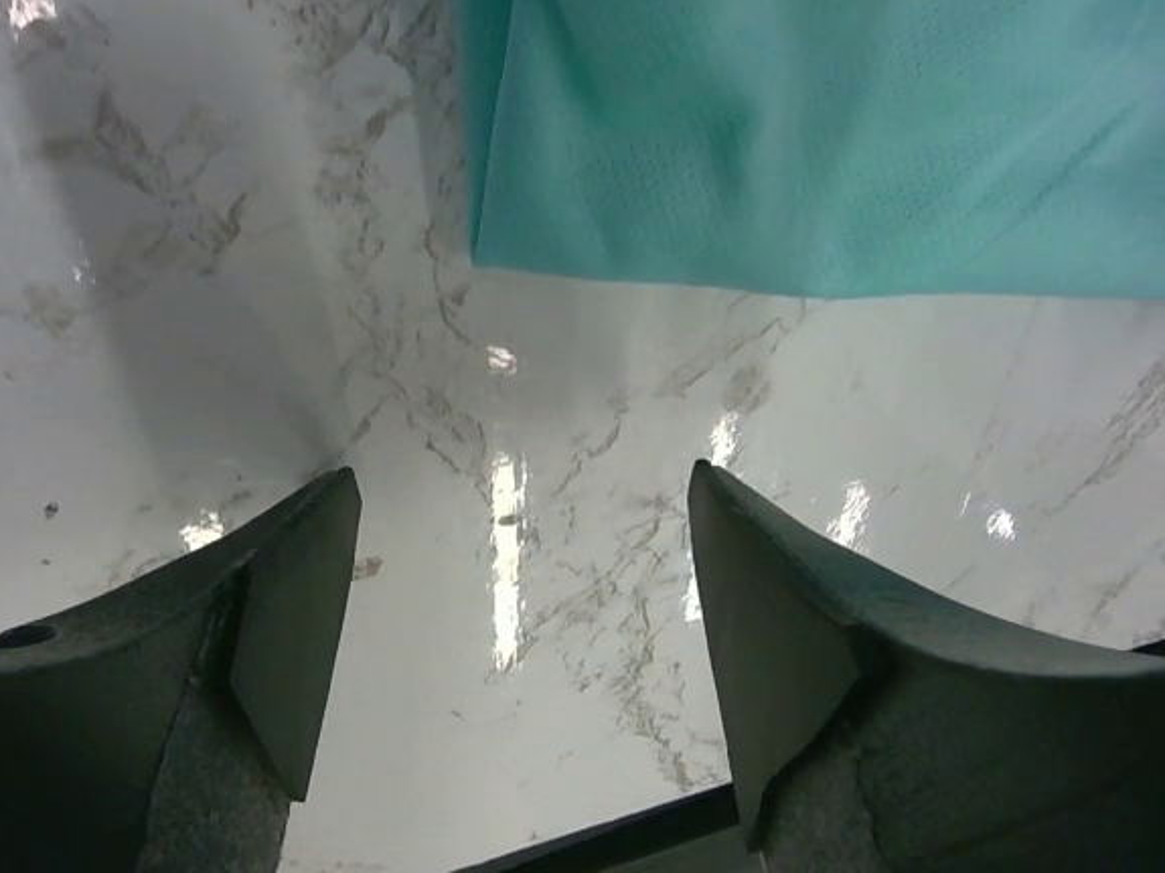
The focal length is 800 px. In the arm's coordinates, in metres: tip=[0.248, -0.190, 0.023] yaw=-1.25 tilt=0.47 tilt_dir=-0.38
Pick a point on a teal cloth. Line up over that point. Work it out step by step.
Teal cloth: at (797, 98)
Going straight down, the gripper lands at: (496, 444)
Offset right in the picture ≈ 0.043 m
Offset up in the picture ≈ 0.068 m
Picture right, in the arm's axes = (cos(yaw), sin(yaw)) = (cos(-1.25), sin(-1.25)) = (0.315, -0.949)
Picture up, in the arm's axes = (-sin(yaw), cos(yaw)) = (0.949, 0.315)
Move = offset right × picture right + offset up × picture up = 0.043 × (0.315, -0.949) + 0.068 × (0.949, 0.315) = (0.078, -0.019) m
Goal = tip + move = (0.248, -0.190) + (0.078, -0.019) = (0.326, -0.209) m
Distance to move = √(0.078² + (-0.019)²) = 0.080 m
Lined up before the move (within 0.02 m)? 0.080 ≥ 0.02, so no
